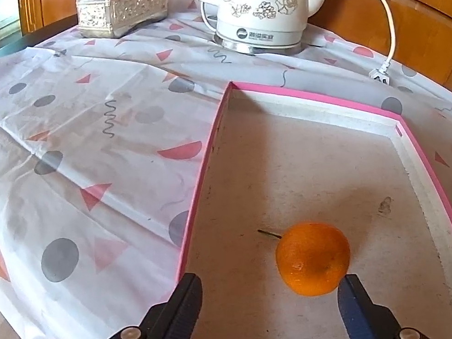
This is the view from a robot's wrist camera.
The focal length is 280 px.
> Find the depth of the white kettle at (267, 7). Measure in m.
0.34 metres
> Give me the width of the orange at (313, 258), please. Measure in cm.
4 centimetres
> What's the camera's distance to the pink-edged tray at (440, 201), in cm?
20 centimetres
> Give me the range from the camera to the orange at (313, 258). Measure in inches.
5 inches
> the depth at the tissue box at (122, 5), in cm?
37 centimetres
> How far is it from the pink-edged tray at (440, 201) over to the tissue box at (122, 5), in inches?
22 inches
